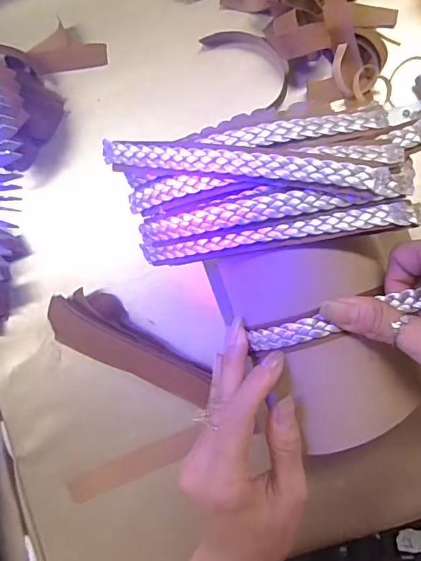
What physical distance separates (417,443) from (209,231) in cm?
23.5

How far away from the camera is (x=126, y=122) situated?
41.8 centimetres

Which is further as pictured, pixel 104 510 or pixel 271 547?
pixel 104 510

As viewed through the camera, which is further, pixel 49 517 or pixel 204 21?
pixel 49 517

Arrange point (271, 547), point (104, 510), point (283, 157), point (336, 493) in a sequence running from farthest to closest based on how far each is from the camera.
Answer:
point (104, 510)
point (336, 493)
point (271, 547)
point (283, 157)

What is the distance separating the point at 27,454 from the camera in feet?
1.46

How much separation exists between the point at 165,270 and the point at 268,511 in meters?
0.20

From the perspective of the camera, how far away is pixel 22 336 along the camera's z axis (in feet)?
1.46

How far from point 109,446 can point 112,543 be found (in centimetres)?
8.0

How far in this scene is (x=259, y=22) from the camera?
0.38 meters

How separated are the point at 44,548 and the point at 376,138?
0.43 m

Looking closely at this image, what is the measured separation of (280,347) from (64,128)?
0.28 meters

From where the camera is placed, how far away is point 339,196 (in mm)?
254

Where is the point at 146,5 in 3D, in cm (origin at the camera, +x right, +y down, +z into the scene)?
(-5.2, -23.9, 40.5)

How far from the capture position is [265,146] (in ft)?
0.85

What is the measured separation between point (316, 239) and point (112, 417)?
0.815 feet

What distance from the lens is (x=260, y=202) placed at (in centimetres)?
25.8

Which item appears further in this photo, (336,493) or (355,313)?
(336,493)

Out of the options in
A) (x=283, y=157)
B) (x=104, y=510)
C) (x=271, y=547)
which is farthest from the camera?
(x=104, y=510)

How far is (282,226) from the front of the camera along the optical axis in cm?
26.3

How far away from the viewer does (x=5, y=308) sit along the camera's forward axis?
17.49 inches

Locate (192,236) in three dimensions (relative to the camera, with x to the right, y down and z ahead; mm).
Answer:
(-8, -27, 279)

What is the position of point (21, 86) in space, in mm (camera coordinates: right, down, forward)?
(-147, -158, 396)
